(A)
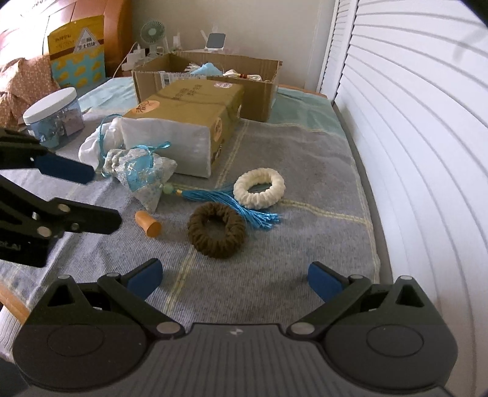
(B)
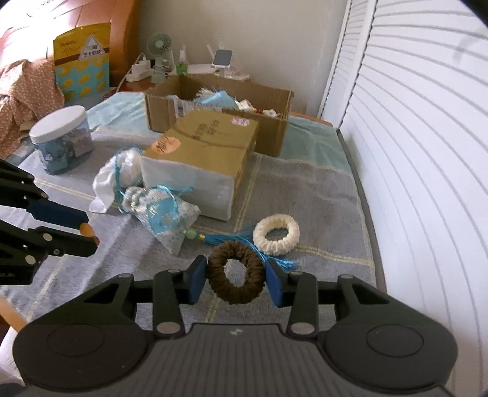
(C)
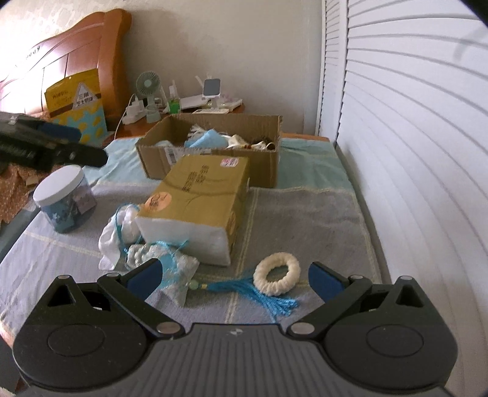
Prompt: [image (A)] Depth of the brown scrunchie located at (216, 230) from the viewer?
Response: Approximately 0.169 m.

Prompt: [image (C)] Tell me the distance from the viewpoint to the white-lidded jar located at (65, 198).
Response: Approximately 0.268 m.

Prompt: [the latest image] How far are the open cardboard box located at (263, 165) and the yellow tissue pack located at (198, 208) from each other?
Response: Approximately 0.132 m.

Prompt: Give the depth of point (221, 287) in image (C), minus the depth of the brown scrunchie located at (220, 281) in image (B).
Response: 0.080 m.

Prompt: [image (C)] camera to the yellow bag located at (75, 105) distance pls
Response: Approximately 0.681 m.

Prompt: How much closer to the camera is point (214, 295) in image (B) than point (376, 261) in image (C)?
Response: 0.048 m.

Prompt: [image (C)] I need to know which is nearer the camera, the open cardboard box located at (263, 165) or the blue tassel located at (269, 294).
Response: The blue tassel.

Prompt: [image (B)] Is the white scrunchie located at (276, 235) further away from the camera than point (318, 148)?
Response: No.

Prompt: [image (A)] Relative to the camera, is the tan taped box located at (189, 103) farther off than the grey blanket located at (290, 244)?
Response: Yes.

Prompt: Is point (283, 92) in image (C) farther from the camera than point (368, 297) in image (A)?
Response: Yes.

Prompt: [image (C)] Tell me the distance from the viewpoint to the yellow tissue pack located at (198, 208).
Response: Approximately 0.214 m.

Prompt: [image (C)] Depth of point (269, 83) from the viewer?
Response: Approximately 0.880 m.

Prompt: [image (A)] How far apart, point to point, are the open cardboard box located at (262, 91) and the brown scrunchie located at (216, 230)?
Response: Approximately 0.208 m.

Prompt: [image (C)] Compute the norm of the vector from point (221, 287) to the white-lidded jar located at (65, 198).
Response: Approximately 0.262 m.

